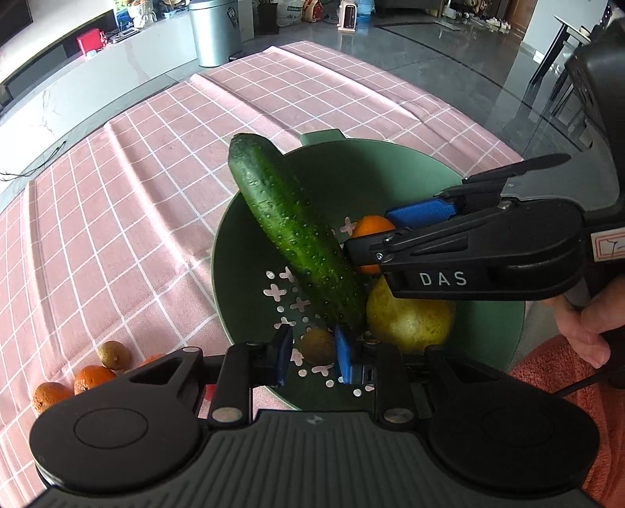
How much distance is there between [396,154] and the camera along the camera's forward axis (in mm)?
209

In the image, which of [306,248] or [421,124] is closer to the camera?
[306,248]

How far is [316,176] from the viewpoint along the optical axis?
0.710 feet

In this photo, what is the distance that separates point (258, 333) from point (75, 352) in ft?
0.629

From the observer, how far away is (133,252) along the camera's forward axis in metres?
0.242

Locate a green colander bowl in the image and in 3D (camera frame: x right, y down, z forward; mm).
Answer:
[414,164], at (78, -75, 210)

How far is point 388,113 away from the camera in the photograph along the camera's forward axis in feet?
1.184

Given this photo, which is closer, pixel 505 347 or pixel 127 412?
pixel 127 412

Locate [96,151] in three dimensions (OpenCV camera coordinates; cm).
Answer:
(-31.8, -15.9, 31.5)

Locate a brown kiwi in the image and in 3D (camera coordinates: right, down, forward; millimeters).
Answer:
[113, 354], at (-156, 73, 179)

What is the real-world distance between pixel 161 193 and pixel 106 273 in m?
0.103

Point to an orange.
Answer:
(373, 224)

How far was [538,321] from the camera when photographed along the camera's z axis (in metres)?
0.232

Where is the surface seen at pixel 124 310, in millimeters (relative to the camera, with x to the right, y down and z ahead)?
(-167, 44, 215)

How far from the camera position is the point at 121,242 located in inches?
9.72

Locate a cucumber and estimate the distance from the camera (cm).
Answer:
(292, 234), 16.4 cm

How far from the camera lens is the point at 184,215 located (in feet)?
0.864

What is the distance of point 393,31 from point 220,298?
8.148ft

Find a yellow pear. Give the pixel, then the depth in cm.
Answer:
[409, 315], 16.3 cm

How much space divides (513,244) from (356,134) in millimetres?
289

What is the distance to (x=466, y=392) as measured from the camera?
0.207 ft

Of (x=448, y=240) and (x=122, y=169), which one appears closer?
(x=448, y=240)
